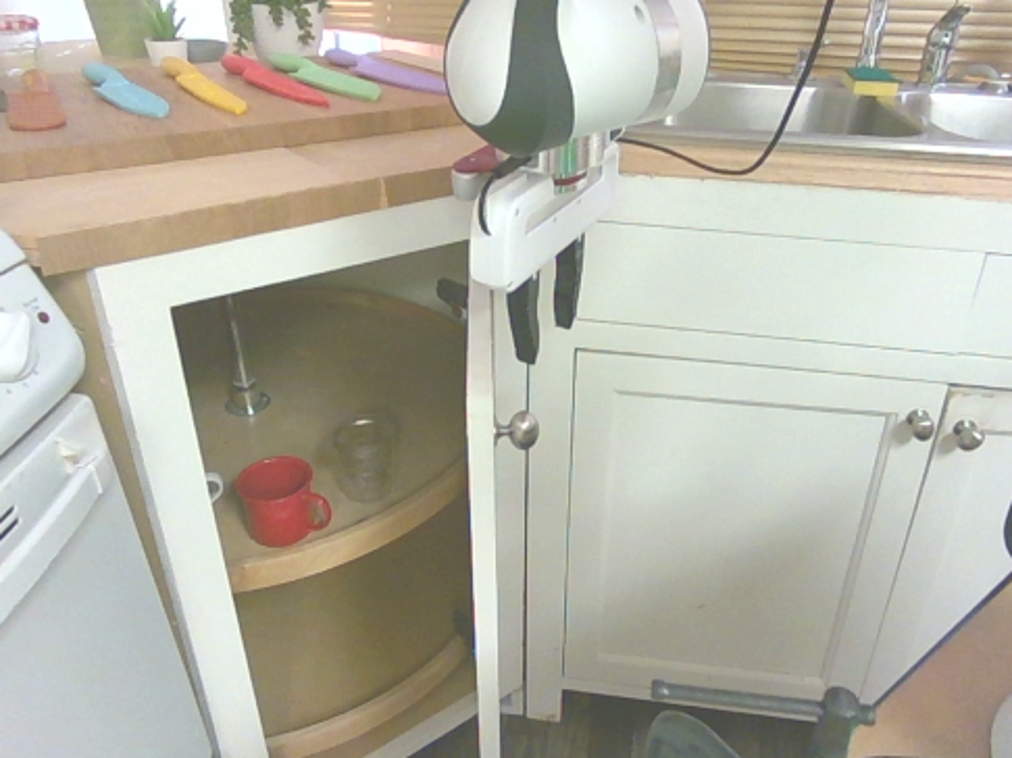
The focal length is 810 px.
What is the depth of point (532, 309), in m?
0.679
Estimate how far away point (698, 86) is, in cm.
53.8
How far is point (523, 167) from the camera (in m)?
0.619
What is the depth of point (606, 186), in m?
0.731
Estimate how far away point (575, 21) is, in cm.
45.4
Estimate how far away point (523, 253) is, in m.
0.624
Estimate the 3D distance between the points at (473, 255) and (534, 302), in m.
0.088
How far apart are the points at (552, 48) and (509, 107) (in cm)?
4.0
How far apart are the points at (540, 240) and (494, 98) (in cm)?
18.7
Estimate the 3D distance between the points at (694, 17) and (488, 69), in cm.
14.5
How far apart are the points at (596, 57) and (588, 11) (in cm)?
2.7
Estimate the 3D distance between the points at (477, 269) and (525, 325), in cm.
9.4
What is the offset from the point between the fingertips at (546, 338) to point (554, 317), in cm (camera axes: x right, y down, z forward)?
0.8, -2.0, 2.4
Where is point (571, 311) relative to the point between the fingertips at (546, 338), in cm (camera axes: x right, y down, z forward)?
2.3, -2.5, 1.1
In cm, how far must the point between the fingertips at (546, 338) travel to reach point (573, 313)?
3.7
